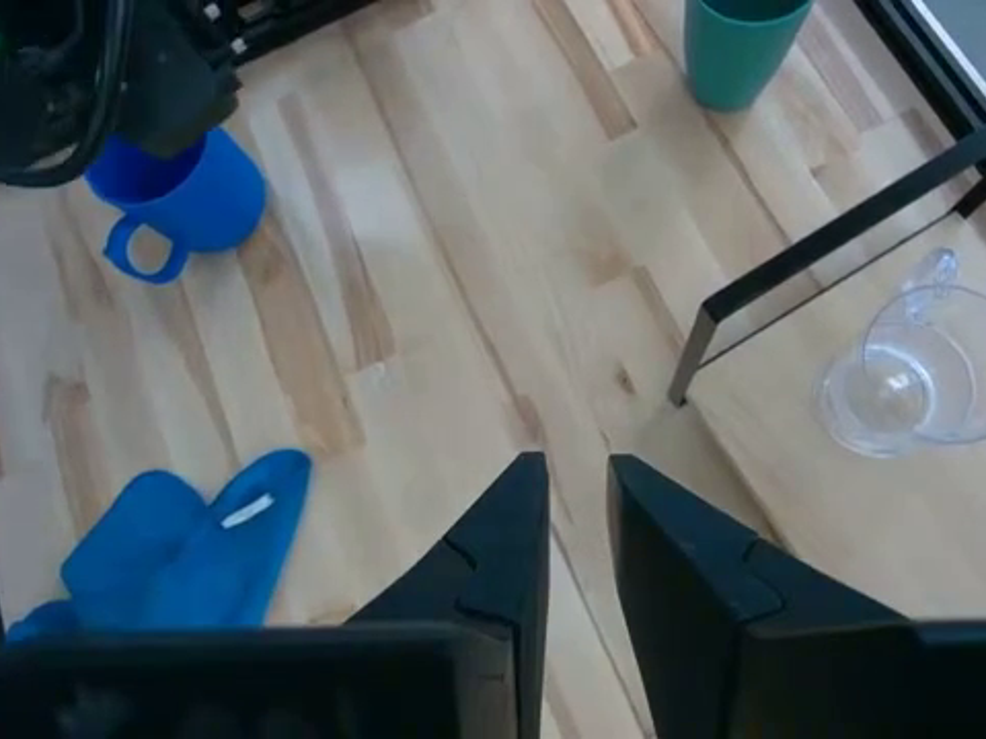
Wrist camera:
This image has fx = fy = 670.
### Should a rope on the dark green cup @ (742, 46) be pulled rightwards to centre it in the frame?
(A) yes (B) no
(B) no

### To move the blue mug @ (183, 196) onto the spot of the dark green cup @ (742, 46) by the shortest path, which way does it go in the image, left or right?
(A) left (B) right
(B) right

### Cropping away the upper part of the picture bit by bit, which of the dark green cup @ (742, 46) or the blue mug @ (183, 196) is the last to remain?
(A) the dark green cup (B) the blue mug
(B) the blue mug

### On which side should I place a label so it sits over the crumpled blue cloth @ (183, 545), right or left?
(A) right (B) left
(B) left

